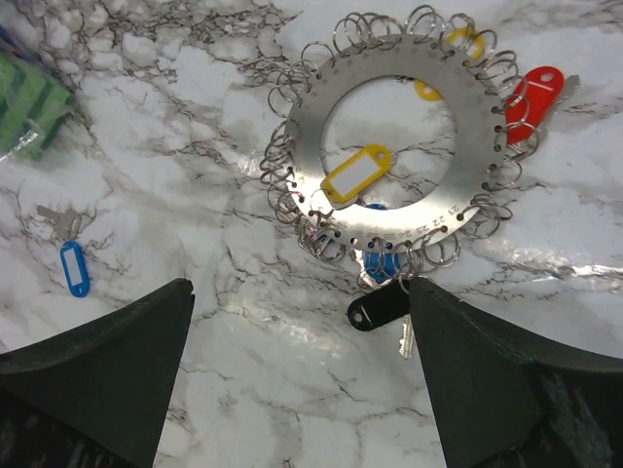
Operator: If someone who confuses left with right were asked to point at the object on the left here, which would they point at, the red tag near <546, 80> or the yellow tag near <345, 182>? Format: JSON
Robot: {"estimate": "the red tag"}
Operator: Sweeping sideways from the photo's centre, which direction gets you to the edge without ever passing the red tag near <546, 80>, right or left? Format: JSON
Robot: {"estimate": "left"}
Operator: Viewed upside down, would the red tag near <546, 80> look lower in the photo than the yellow tag near <345, 182>? Format: JSON
Robot: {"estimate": "yes"}
